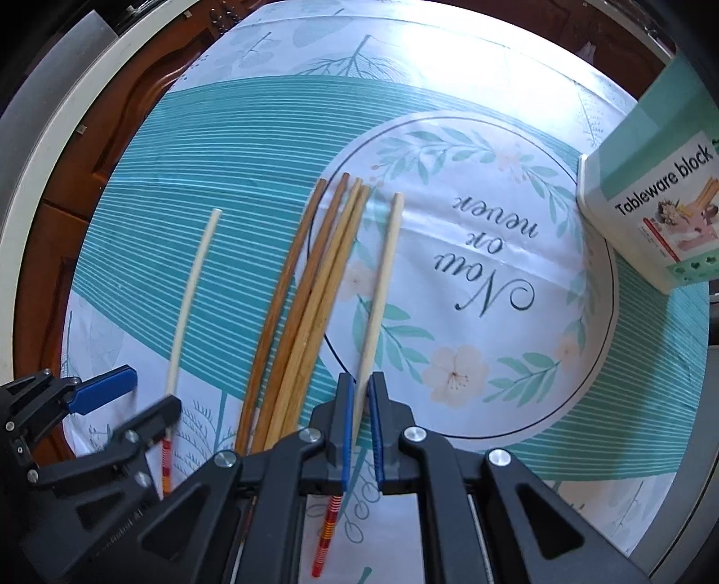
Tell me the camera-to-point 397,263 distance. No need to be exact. 13 centimeters
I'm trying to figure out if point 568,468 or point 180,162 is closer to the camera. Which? point 568,468
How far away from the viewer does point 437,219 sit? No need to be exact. 13 centimeters
